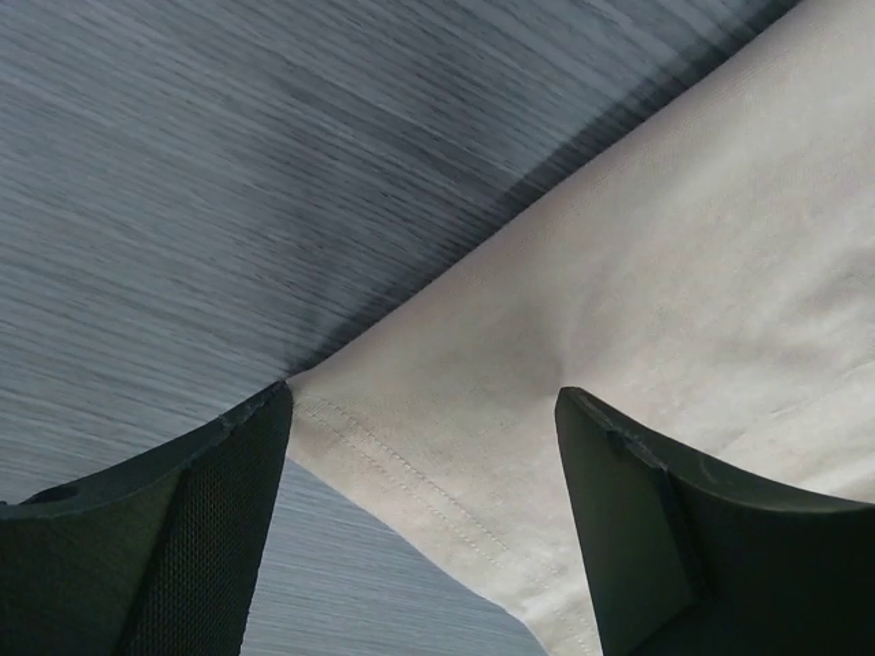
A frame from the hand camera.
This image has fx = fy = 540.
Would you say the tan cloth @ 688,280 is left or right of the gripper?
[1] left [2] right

[2] right

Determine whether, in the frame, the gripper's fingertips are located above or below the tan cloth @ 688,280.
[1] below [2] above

[1] below

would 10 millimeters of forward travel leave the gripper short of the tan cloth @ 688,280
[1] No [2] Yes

[2] Yes

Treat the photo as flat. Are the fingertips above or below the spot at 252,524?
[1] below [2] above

[2] above

